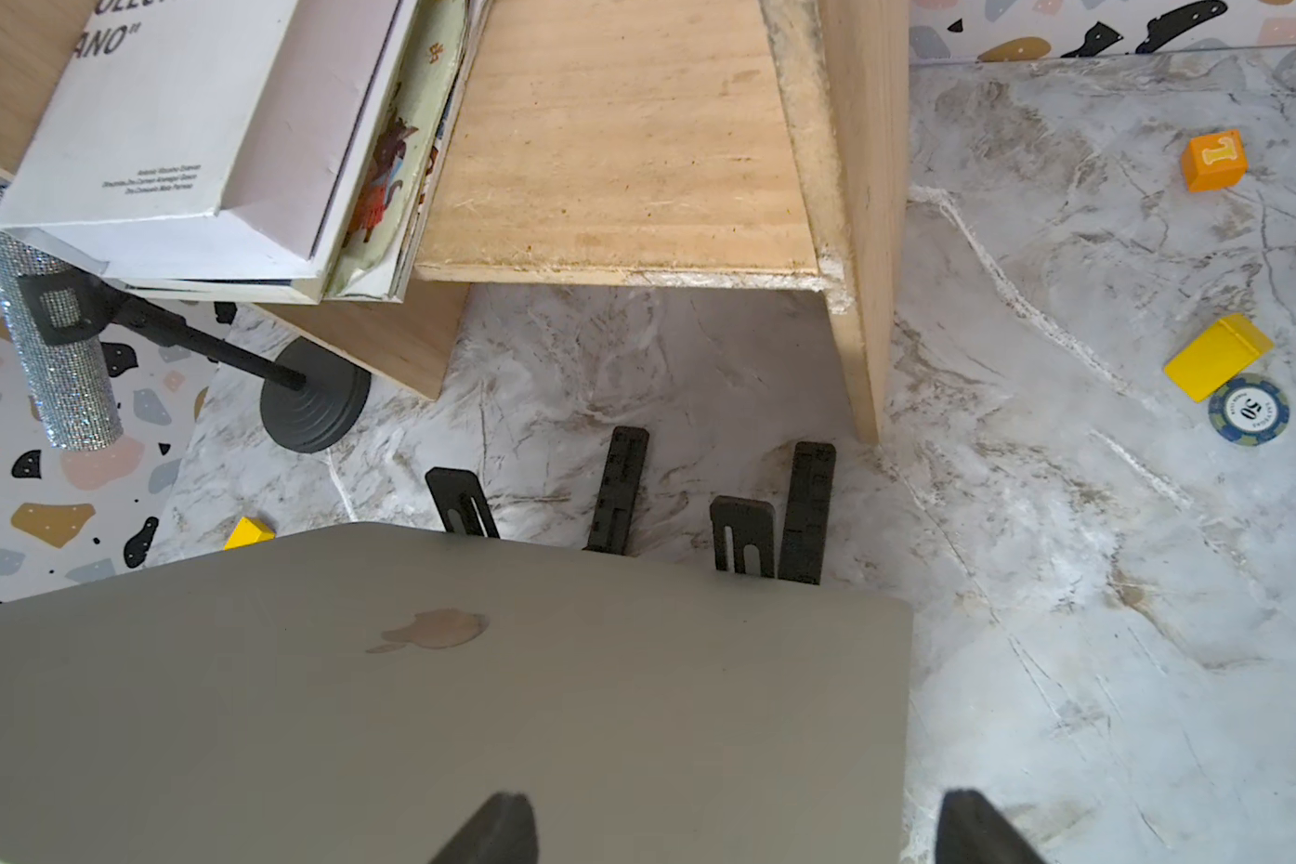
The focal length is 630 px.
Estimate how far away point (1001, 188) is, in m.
0.469
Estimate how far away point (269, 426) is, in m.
0.580
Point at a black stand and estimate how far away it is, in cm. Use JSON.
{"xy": [315, 387], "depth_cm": 57.4}
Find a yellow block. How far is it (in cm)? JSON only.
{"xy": [1232, 341], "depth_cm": 37.7}
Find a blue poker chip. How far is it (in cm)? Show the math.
Pixel: (1250, 411)
Edge pixels: (1223, 437), (1275, 385)
Size in pixels = √((1275 - 1223)² + (437 - 385)²) = 74 px
Real size ≈ 4.3 cm
Distance from the camera = focal length · real size / size in pixels = 630 · 4.3 / 74 = 36.6 cm
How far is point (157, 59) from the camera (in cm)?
27.9
